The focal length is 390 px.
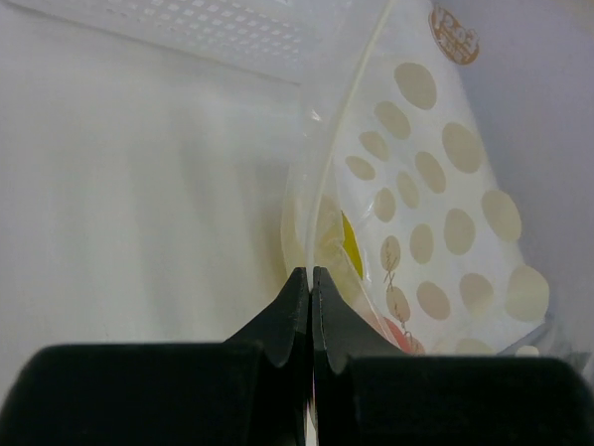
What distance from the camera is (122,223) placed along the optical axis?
249 millimetres

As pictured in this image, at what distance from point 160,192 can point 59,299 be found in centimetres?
9.2

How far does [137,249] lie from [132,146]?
7.3cm

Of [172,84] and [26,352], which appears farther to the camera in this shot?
[172,84]

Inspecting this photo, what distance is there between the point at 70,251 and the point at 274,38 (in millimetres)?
210

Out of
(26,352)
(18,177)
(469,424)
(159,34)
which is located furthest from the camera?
(159,34)

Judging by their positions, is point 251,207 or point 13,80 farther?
point 251,207

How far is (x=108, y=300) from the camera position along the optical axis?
22.9cm

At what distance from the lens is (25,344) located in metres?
0.199

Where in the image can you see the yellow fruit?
(352, 243)

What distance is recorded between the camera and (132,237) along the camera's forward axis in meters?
0.250

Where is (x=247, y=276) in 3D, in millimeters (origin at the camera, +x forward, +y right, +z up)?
(294, -37, -41)

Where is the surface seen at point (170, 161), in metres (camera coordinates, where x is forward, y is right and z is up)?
(0.284, -0.091, 0.044)

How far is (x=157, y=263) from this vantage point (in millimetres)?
254

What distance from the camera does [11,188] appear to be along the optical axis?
8.55 inches

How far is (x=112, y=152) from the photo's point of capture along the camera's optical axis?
259 mm

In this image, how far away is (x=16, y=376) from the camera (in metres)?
0.193

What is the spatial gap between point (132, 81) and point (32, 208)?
0.386 ft
